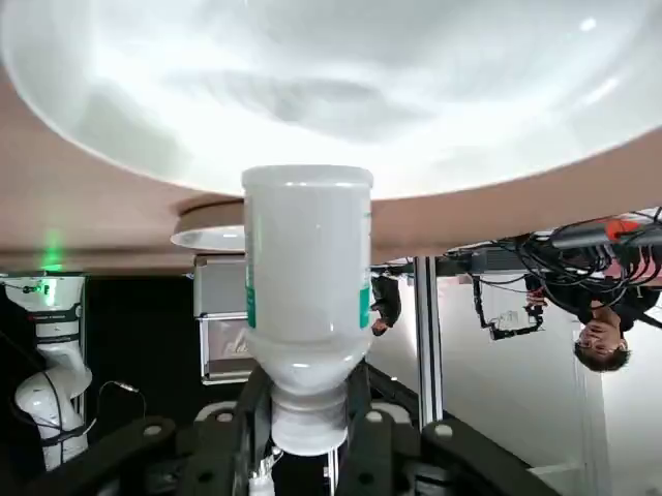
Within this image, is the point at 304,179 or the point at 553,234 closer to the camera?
the point at 304,179

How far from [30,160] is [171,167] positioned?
0.09m

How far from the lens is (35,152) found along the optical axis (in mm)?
187

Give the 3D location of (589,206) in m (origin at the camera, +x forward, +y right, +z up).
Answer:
(0.391, 0.252, 0.047)

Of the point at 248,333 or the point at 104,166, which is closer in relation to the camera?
the point at 248,333

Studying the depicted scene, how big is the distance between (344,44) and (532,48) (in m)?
0.05

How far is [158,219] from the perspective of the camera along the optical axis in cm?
37.5

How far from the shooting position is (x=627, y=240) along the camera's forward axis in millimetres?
532

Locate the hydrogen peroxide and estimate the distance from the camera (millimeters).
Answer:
(307, 288), 124 millimeters

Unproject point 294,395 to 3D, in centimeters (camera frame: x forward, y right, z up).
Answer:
(13.3, -1.3, -4.7)

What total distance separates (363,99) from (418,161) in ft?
0.18

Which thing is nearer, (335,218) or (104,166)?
(335,218)

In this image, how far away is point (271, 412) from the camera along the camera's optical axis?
0.14 meters

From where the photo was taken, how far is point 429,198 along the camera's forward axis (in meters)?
0.33

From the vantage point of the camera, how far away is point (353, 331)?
12.8cm

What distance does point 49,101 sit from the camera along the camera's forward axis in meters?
0.10

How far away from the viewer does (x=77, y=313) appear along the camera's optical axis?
1240 millimetres

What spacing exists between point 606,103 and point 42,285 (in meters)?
1.40
